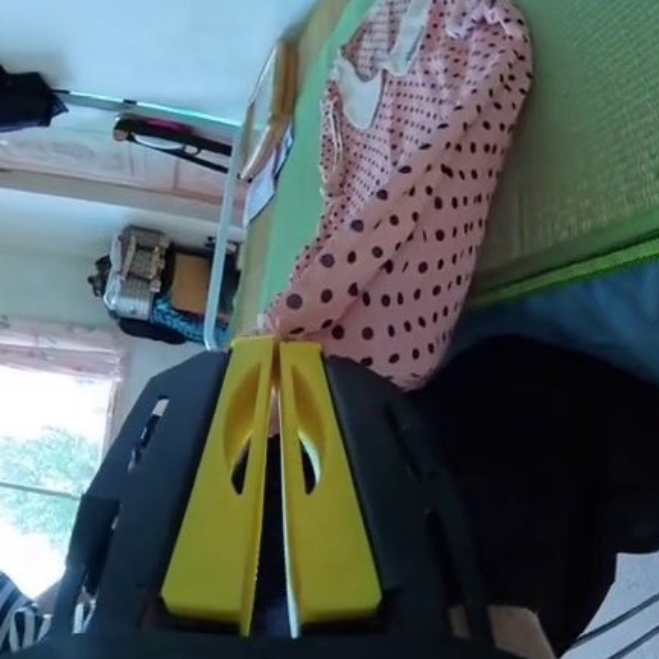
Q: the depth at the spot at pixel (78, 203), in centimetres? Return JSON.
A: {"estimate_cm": 281.8}
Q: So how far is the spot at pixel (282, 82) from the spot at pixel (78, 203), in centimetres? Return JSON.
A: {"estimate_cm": 225.3}
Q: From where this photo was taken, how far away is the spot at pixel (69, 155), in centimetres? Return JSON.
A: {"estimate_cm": 230.2}
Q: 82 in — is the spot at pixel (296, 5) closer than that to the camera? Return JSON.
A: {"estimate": true}
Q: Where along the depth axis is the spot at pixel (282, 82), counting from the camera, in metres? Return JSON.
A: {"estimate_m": 1.385}
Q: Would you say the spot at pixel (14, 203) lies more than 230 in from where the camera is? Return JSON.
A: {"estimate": false}
